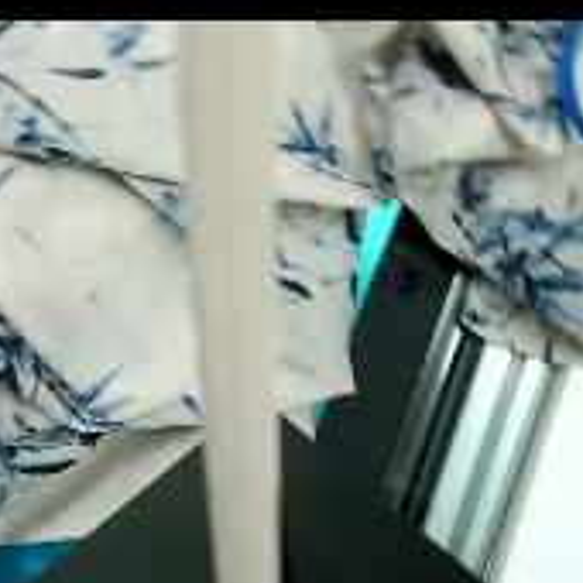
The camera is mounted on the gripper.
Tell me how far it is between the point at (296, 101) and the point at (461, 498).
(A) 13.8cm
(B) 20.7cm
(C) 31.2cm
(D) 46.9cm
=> B
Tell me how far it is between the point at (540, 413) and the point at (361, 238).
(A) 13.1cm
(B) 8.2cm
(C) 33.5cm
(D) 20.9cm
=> A
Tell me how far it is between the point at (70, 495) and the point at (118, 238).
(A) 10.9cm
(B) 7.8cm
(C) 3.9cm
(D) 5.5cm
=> A
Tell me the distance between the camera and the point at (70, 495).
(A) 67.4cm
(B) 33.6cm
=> B
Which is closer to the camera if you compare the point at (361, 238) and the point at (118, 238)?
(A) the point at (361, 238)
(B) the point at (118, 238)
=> B
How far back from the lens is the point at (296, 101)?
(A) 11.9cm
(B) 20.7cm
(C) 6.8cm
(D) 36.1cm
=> D
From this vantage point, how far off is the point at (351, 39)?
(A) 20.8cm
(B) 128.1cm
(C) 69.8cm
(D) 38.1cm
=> D
